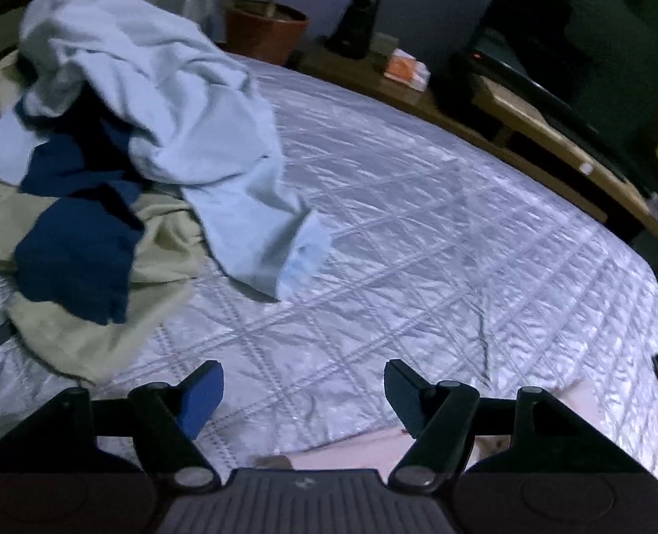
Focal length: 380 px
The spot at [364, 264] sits 12.9 in from the camera.
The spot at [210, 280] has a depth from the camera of 10.4 in.
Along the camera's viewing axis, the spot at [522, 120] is 36.3 in out.
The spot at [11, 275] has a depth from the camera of 7.9 in.
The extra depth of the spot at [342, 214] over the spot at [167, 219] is 4.1 in.
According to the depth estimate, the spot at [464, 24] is 43.2 in from the camera.
